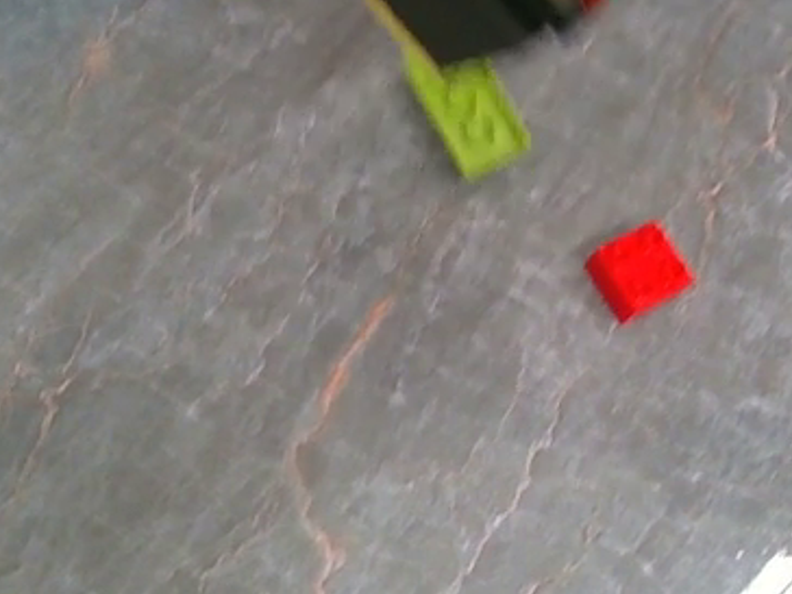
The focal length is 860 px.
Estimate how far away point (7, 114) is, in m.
0.356
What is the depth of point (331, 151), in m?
0.372
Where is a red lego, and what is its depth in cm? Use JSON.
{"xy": [638, 270], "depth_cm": 35.3}
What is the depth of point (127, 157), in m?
0.358
